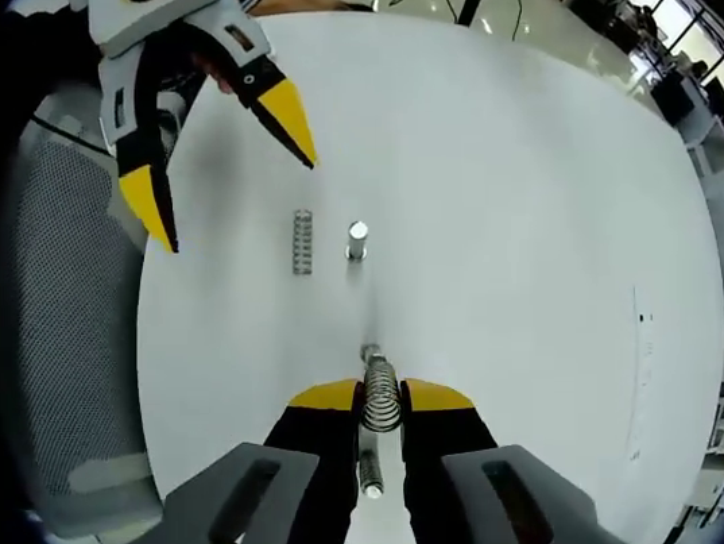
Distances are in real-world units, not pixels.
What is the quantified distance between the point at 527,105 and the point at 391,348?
35.5 centimetres

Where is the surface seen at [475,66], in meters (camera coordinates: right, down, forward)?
(0.157, -0.286, 0.301)

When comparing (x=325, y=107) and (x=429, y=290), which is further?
(x=325, y=107)

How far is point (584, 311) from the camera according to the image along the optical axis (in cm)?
23.3

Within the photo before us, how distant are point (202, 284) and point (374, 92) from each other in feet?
0.87

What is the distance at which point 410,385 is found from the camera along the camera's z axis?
105 mm

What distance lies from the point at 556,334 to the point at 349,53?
1.332ft

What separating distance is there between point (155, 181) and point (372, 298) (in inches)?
6.83

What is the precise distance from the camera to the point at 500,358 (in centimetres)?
21.9

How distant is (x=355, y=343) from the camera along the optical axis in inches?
8.53

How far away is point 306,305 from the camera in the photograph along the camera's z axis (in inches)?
8.71

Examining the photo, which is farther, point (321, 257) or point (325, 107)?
point (325, 107)

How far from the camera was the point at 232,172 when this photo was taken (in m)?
0.24

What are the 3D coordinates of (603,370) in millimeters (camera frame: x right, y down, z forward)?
(266, 114, 219)

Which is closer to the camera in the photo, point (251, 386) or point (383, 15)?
point (251, 386)

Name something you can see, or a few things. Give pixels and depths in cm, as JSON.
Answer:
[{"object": "spring", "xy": [384, 401], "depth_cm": 10.7}]

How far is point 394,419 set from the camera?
9.9 centimetres

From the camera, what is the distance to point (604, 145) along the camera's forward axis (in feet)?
0.96
